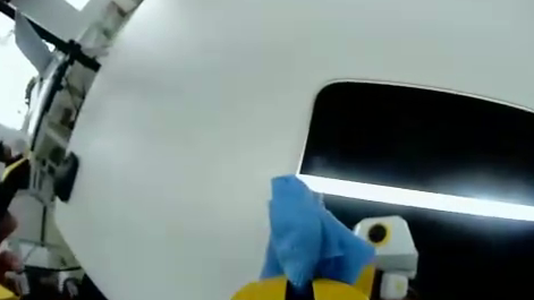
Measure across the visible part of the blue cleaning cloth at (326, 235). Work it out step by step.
Actual span ≈ 4.4 cm
Opposite edges: (271, 230), (363, 240)
Apparent span = √((363 − 271)² + (240 − 230)²) = 93 px
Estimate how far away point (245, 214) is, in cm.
16.3
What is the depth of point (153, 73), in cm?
27.2
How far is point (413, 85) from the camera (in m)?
0.140
